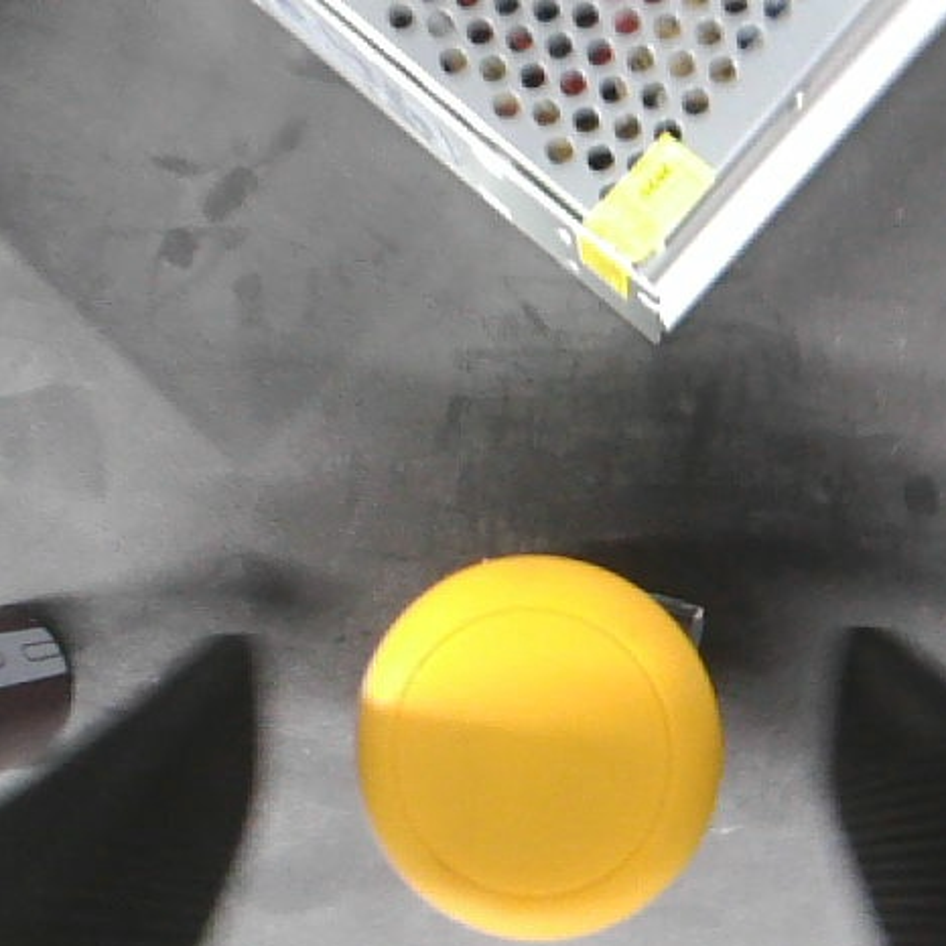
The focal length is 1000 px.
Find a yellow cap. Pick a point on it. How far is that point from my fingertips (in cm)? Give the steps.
Where the fingertips would meet: pixel (548, 704), depth ≈ 12.0 cm
Yellow cap: pixel (543, 731), depth ≈ 11.0 cm
Forward = object depth − fingertip depth = 11.0 − 12.0 = -1.0 cm
Right of the fingertips ≈ -0.1 cm
Down from the fingertips ≈ 0.0 cm
Distance = √(forward² + right² + down²) = √((-1.0)² + (-0.1)² + 0.0²) = 1.0 cm
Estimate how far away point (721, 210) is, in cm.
16.4
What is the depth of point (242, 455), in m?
0.196
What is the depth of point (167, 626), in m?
0.193
